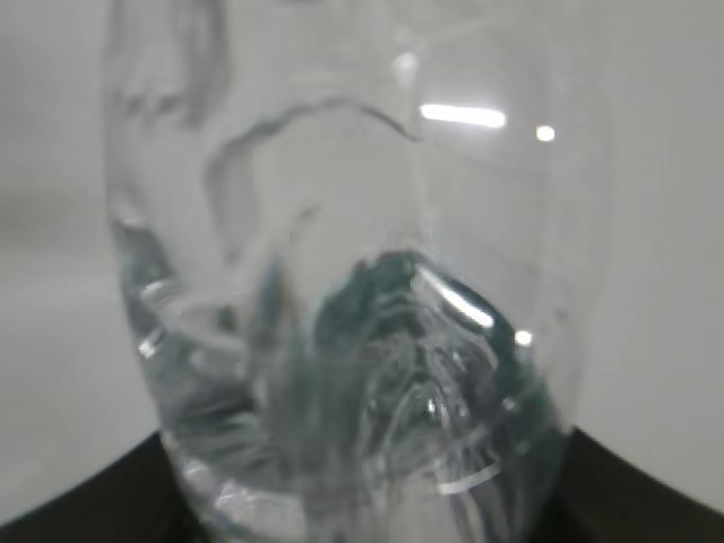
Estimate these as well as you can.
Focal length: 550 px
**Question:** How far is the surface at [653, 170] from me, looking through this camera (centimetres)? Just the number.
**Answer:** 39.4

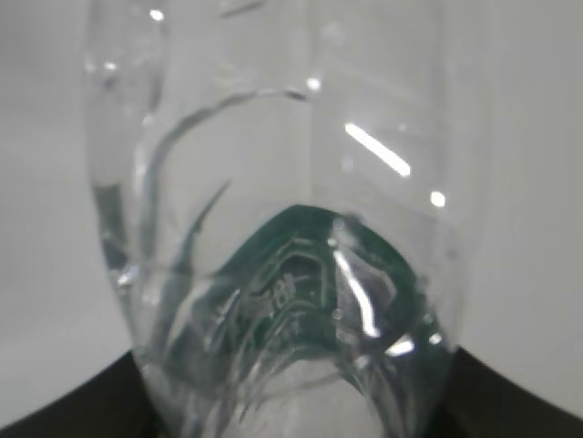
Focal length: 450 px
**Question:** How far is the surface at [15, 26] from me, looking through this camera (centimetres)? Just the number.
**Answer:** 20.6

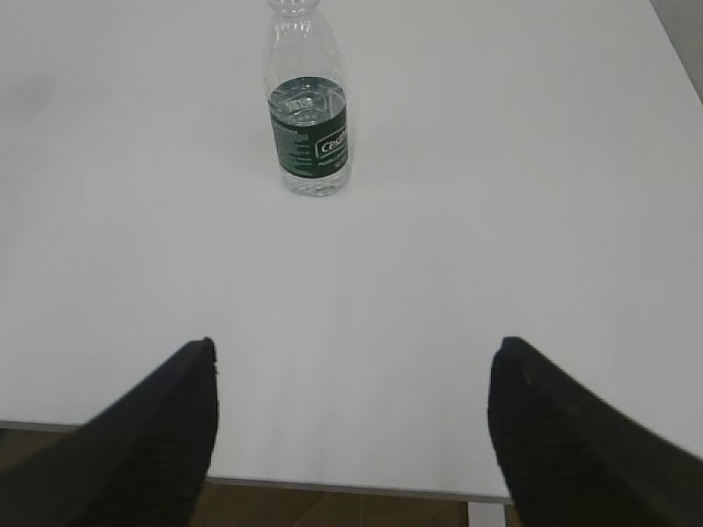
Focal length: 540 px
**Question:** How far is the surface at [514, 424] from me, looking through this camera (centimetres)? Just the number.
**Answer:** 10.4

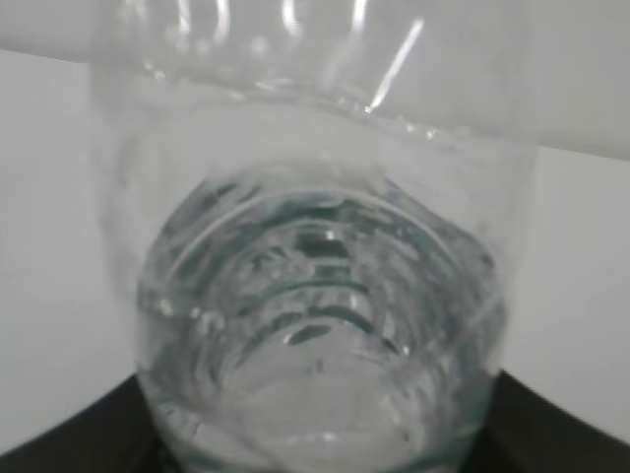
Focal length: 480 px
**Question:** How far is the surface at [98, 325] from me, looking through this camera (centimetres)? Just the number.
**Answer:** 22.9

